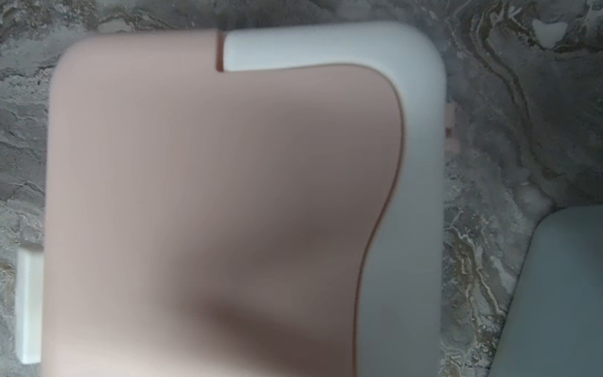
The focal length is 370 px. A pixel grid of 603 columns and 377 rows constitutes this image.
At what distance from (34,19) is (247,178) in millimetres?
280

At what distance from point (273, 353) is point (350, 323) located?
0.097 ft

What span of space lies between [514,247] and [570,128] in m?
0.086

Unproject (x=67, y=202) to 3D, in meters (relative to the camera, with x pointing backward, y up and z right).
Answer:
(-0.131, -0.005, -0.092)

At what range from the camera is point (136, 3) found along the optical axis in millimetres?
294

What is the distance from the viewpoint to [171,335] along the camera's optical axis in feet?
0.432

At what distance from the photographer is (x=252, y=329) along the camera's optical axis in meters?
0.136

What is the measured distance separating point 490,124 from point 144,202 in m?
0.266

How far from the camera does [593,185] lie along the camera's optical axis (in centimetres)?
32.3

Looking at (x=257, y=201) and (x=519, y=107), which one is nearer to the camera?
(x=257, y=201)

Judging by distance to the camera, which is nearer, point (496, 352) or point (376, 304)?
point (376, 304)

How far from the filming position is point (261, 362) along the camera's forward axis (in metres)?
0.135

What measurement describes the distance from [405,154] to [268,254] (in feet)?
0.191

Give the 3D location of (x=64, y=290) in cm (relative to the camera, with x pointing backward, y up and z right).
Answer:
(-12.8, -3.7, -9.3)

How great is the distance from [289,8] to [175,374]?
0.266 metres

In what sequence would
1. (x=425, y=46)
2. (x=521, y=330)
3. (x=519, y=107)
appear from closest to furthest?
(x=425, y=46) → (x=521, y=330) → (x=519, y=107)

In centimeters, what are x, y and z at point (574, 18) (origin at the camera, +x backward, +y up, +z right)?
(-33.3, 10.8, 18.3)

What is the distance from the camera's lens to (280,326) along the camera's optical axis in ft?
0.450

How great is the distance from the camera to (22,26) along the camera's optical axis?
280 mm

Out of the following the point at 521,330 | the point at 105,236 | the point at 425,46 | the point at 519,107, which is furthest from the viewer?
the point at 519,107

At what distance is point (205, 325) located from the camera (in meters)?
0.134

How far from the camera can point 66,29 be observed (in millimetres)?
285
